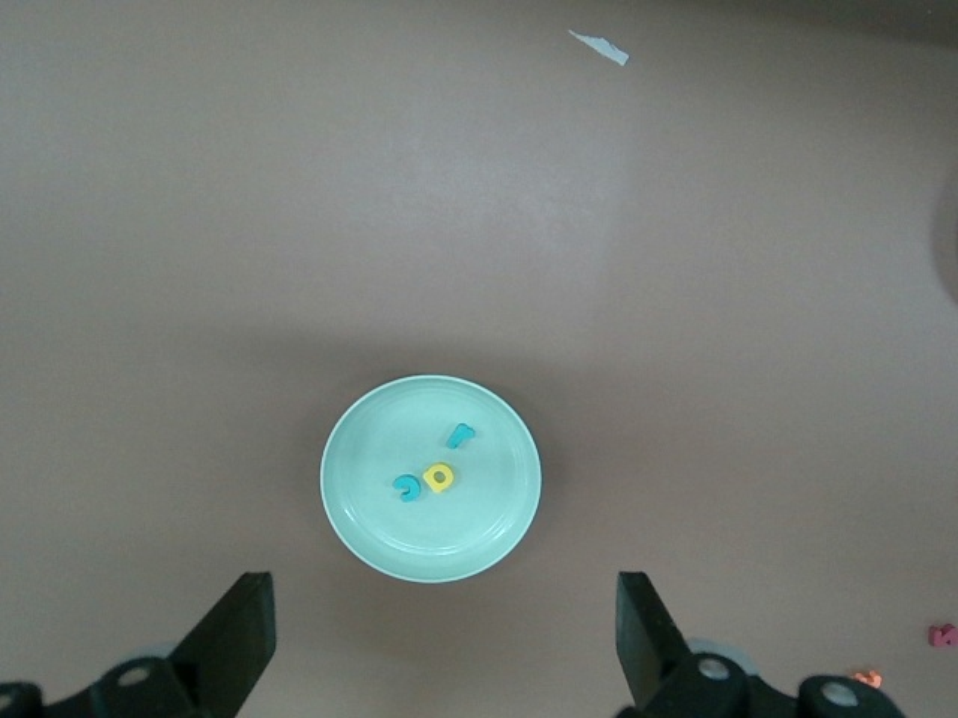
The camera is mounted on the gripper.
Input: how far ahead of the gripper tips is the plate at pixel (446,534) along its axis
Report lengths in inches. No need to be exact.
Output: 15 in
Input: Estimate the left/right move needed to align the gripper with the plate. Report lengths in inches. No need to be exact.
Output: left: 1 in
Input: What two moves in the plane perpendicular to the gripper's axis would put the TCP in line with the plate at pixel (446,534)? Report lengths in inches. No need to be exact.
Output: left: 1 in, down: 5 in
